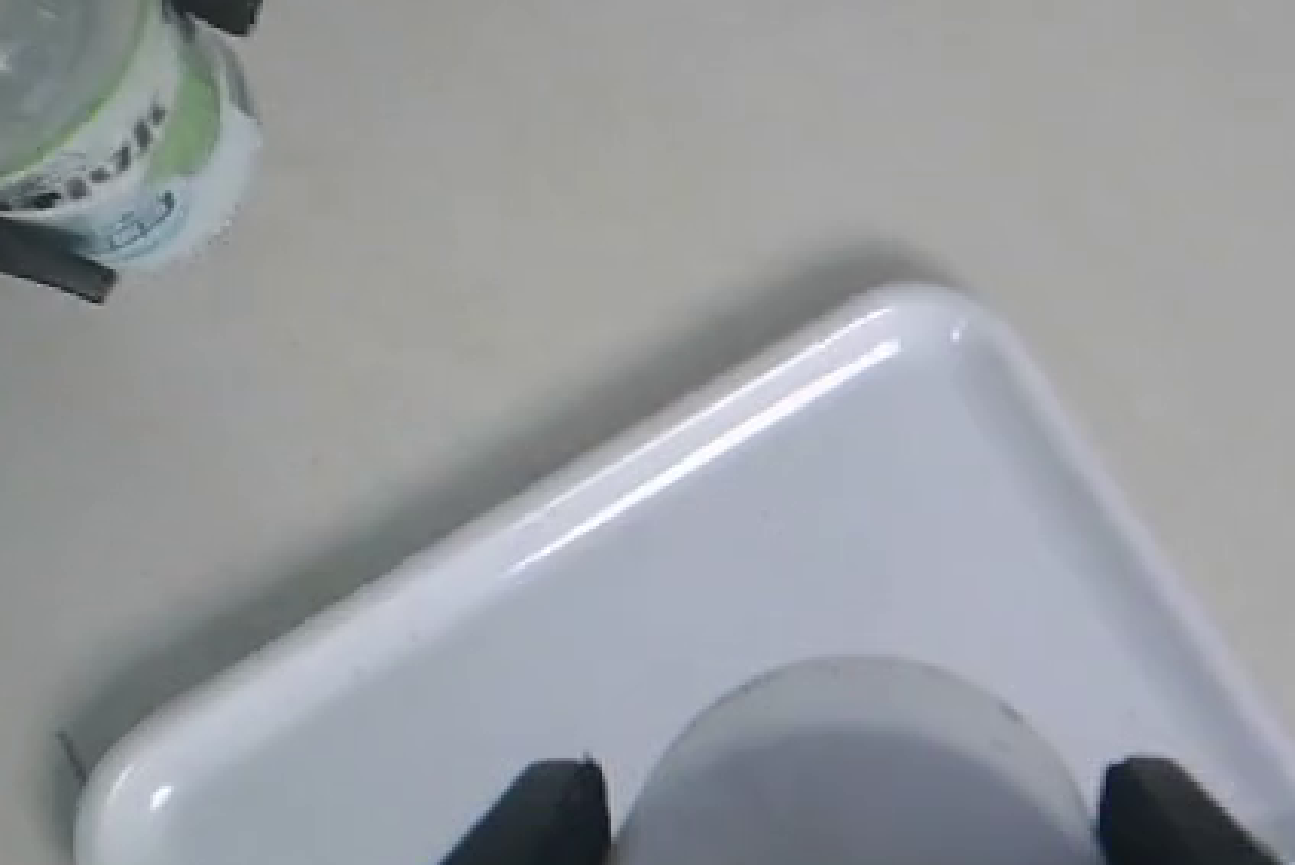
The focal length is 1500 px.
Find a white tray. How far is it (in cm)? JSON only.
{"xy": [881, 490], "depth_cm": 39.2}
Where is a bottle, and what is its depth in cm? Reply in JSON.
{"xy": [38, 87], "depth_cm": 25.0}
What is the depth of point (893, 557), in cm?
38.9
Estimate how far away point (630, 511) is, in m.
0.39
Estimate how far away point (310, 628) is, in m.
0.37
